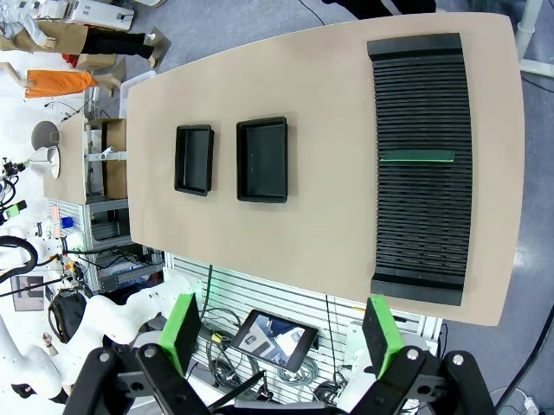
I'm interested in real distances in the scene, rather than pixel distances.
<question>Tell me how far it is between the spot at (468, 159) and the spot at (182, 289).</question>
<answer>102.8 cm</answer>
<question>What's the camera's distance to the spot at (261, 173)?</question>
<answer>72.9 cm</answer>
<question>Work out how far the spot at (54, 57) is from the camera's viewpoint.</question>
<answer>248.5 cm</answer>
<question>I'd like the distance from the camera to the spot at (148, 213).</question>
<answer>102.7 cm</answer>
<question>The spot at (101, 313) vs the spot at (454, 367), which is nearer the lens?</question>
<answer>the spot at (454, 367)</answer>
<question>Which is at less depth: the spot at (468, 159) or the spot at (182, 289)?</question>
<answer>the spot at (468, 159)</answer>
